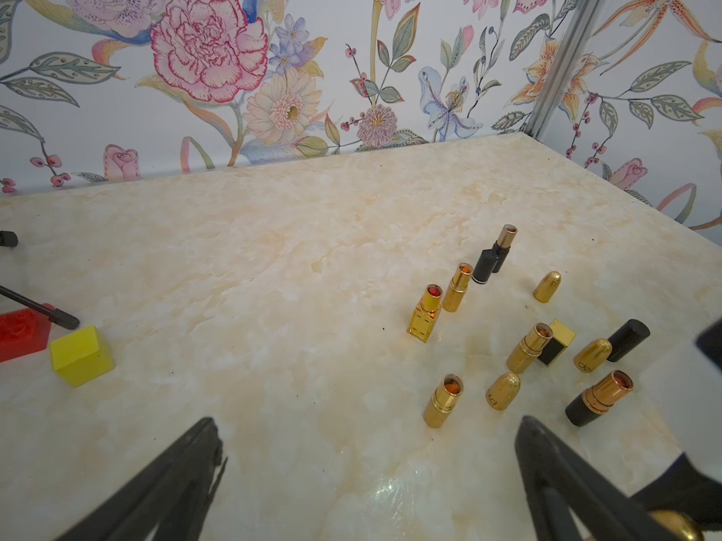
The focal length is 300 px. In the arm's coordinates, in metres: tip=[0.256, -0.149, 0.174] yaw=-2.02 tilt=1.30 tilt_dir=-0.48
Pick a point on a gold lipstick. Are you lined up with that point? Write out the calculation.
Gold lipstick: pixel (458, 286)
Where the gripper would land if it went straight down: (342, 534)
Gap right in the image ~ 0.114 m
Gap up in the image ~ 0.192 m
Image right, in the arm's axes = (cos(yaw), sin(yaw)) = (cos(-2.02), sin(-2.02)) = (-0.434, -0.901)
Image up, in the arm's axes = (-sin(yaw), cos(yaw)) = (0.901, -0.434)
Move = gap right * image right + gap up * image up = 0.114 * (-0.434, -0.901) + 0.192 * (0.901, -0.434) = (0.124, -0.186) m
Target = tip + move = (0.256, -0.149) + (0.124, -0.186) = (0.380, -0.335) m
Distance to move = sqrt(0.124**2 + (-0.186)**2) = 0.224 m
Lined up (within 0.02 m)? 0.224 >= 0.02, so no
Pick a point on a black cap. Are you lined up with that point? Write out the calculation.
Black cap: pixel (630, 335)
Where the gripper would land if it went straight down: (342, 534)
Gap right in the image ~ 0.282 m
Gap up in the image ~ 0.144 m
Image right, in the arm's axes = (cos(yaw), sin(yaw)) = (cos(-2.02), sin(-2.02)) = (-0.434, -0.901)
Image up, in the arm's axes = (-sin(yaw), cos(yaw)) = (0.901, -0.434)
Move = gap right * image right + gap up * image up = 0.282 * (-0.434, -0.901) + 0.144 * (0.901, -0.434) = (0.007, -0.317) m
Target = tip + move = (0.256, -0.149) + (0.007, -0.317) = (0.263, -0.466) m
Distance to move = sqrt(0.007**2 + (-0.317)**2) = 0.317 m
Lined up (within 0.02 m)? 0.317 >= 0.02, so no
